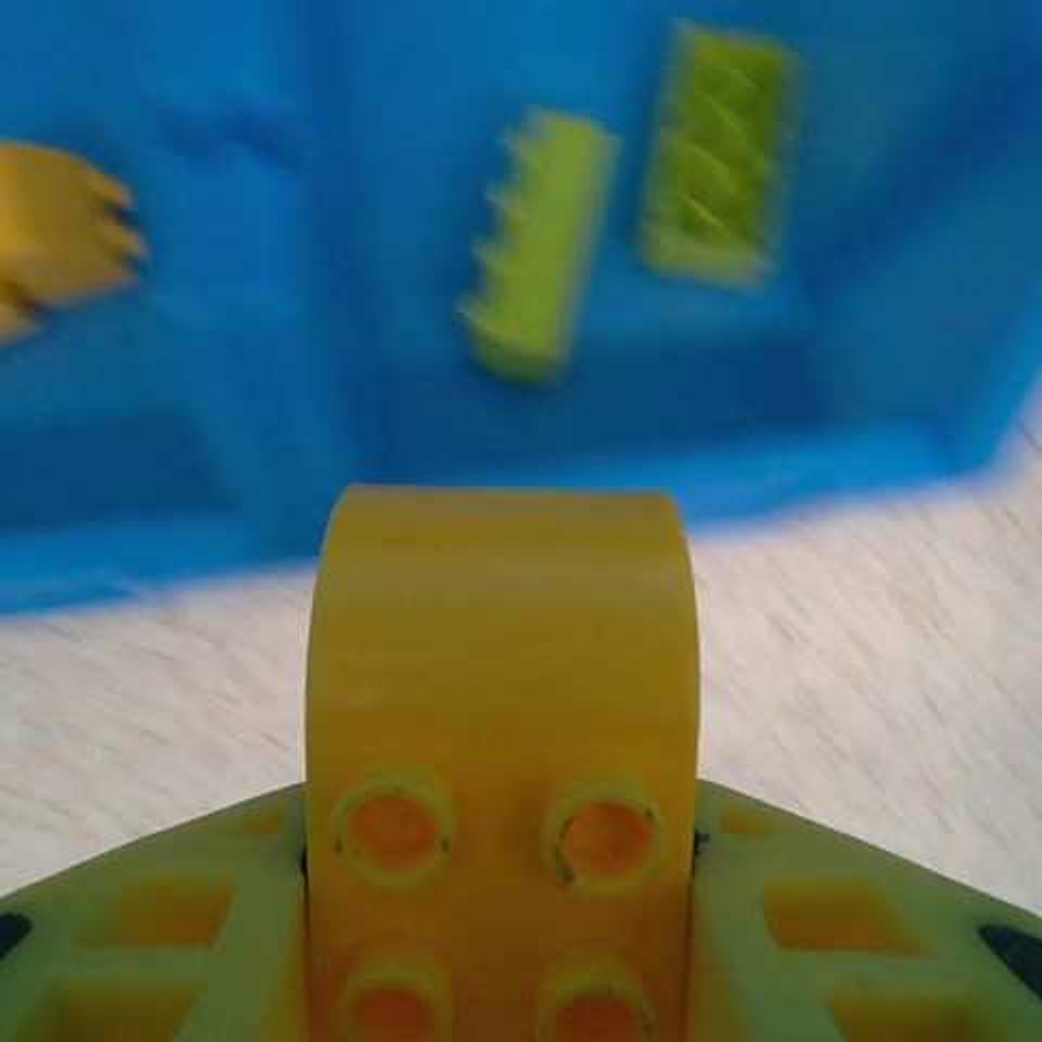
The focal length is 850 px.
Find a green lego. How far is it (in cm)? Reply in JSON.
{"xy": [522, 309], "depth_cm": 22.0}
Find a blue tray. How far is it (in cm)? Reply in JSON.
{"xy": [305, 146], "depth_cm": 25.0}
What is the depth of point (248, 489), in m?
0.236
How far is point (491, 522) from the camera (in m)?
0.078
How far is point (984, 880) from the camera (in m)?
0.228
